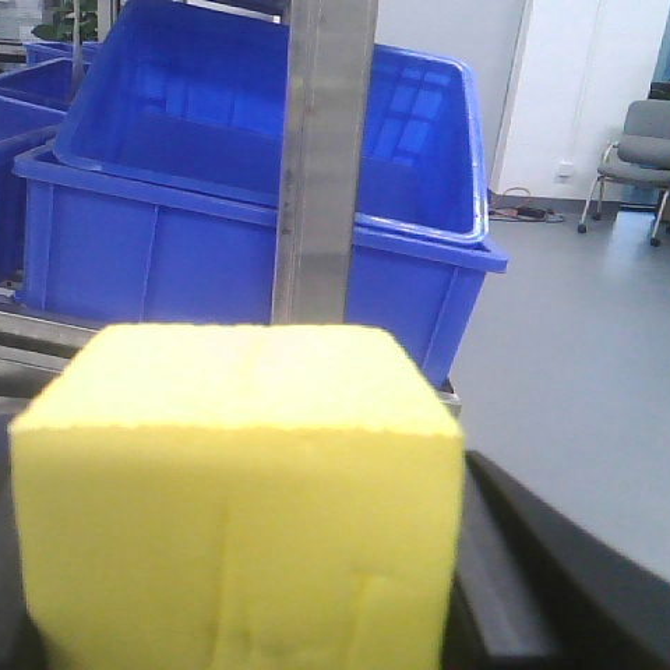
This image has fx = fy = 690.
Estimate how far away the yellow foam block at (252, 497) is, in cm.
7.6
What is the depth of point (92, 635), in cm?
8.2
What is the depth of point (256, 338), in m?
0.101
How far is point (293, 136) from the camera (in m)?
0.535
